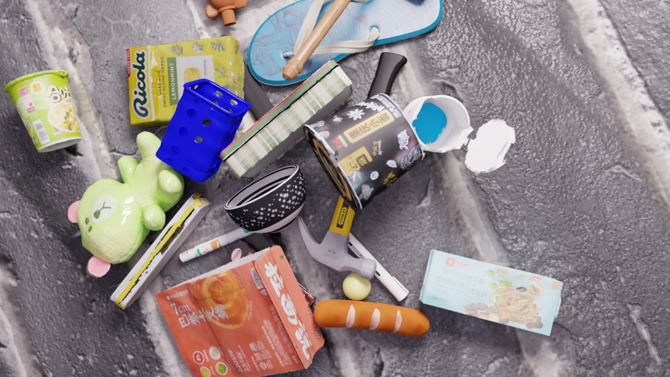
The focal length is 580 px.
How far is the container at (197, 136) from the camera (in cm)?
81.3
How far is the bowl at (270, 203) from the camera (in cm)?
82.4
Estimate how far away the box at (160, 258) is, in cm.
87.8
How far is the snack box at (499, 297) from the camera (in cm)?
79.2
